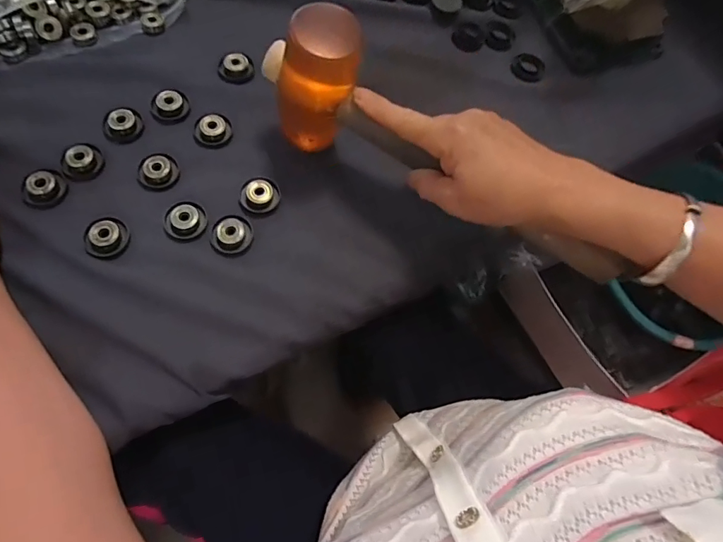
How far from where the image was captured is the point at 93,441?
28.1 cm

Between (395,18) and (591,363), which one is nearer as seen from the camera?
(395,18)

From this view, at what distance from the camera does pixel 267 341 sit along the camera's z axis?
334mm

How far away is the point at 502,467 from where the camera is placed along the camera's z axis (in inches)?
9.43

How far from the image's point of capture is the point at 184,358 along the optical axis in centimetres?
31.8

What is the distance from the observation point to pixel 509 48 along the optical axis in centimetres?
48.8

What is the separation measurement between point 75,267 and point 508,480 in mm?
321

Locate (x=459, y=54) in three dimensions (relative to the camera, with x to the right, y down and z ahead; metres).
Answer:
(0.099, -0.222, 0.478)

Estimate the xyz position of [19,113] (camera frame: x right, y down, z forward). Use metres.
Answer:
(-0.296, -0.136, 0.379)

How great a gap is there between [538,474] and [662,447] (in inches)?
2.24

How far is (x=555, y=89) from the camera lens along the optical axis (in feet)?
1.59

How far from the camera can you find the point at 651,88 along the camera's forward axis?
1.665ft

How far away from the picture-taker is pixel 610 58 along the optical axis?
49.0cm

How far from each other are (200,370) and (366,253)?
0.16 meters

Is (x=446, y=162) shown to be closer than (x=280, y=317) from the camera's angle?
Yes

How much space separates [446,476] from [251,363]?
149 millimetres

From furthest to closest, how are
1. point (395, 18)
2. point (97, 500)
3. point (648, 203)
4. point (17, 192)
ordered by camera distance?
point (395, 18), point (17, 192), point (648, 203), point (97, 500)

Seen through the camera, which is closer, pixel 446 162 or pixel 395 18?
pixel 446 162

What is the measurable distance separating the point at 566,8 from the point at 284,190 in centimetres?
35.1

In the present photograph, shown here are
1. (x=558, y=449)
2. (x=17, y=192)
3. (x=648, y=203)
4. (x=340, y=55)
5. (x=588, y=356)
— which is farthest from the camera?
(x=588, y=356)

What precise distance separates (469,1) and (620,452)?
1.545 ft

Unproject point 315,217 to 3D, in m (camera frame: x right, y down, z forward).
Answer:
(-0.040, -0.045, 0.385)

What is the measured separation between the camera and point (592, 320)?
0.74 metres
